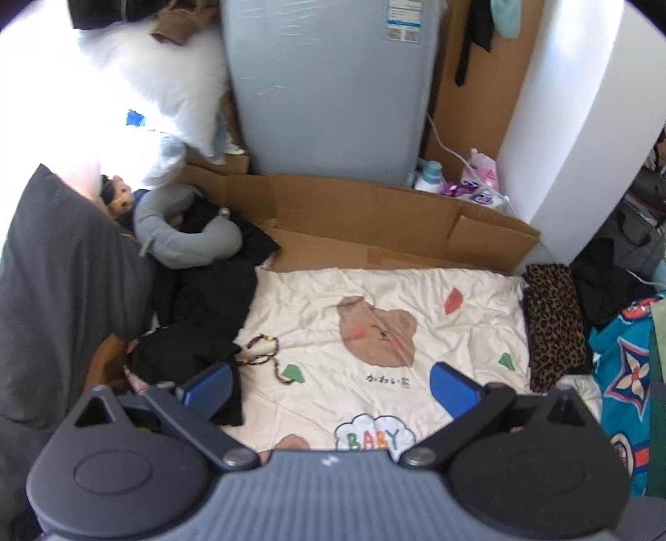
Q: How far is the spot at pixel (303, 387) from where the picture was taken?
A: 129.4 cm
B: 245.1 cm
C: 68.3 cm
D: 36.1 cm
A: C: 68.3 cm
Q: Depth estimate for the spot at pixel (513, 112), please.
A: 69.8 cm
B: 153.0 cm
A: A: 69.8 cm
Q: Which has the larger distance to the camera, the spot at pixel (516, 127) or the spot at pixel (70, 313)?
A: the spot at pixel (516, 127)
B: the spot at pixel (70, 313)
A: A: the spot at pixel (516, 127)
